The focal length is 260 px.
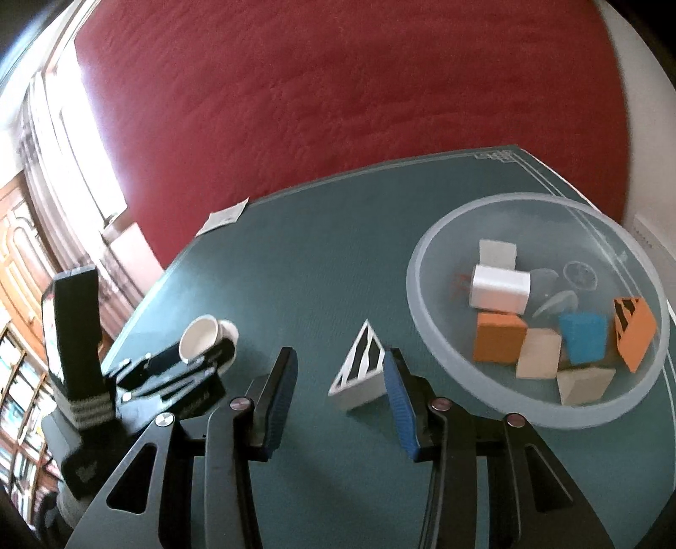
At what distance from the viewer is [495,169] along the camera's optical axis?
331 millimetres

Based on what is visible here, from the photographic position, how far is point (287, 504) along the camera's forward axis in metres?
0.12

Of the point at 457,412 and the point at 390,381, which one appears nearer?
the point at 457,412

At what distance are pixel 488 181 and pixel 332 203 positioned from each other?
251mm

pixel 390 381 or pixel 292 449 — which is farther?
pixel 292 449

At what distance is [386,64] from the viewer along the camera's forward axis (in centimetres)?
38.7

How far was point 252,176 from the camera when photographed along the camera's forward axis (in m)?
0.60

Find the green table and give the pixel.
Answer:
[321,270]

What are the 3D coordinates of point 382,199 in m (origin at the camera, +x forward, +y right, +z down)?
(0.367, 0.067, -0.127)

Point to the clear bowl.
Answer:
(412,275)

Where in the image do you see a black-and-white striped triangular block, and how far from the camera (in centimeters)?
(359, 368), 15.3 centimeters

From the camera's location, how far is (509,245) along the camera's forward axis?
156 mm

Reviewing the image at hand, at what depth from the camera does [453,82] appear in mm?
380

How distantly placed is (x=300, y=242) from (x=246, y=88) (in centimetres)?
44.5

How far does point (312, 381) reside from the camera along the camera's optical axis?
7.26 inches

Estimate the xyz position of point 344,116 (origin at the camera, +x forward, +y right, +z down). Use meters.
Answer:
(0.483, 0.014, -0.367)

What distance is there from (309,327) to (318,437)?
0.10 meters

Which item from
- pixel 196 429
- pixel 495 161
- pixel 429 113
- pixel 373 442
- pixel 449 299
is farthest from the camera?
pixel 429 113

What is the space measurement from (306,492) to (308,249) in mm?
272

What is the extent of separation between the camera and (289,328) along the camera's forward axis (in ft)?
0.77
